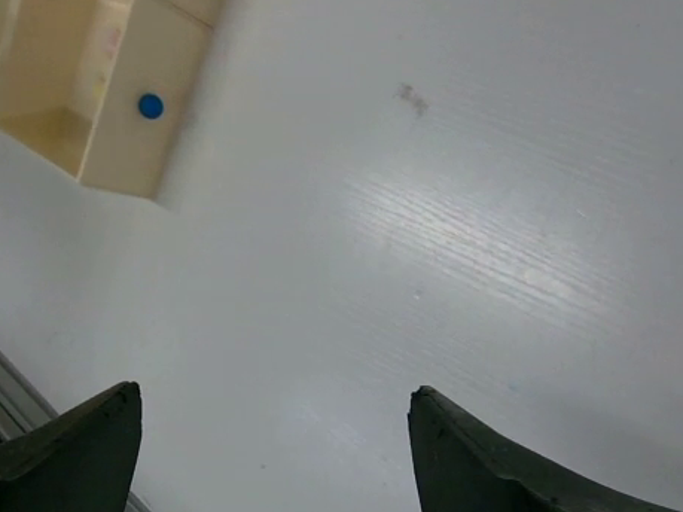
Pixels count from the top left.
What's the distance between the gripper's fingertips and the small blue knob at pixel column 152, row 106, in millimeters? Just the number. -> 372
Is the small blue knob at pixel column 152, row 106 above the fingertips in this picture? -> yes
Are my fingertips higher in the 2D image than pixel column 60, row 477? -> yes
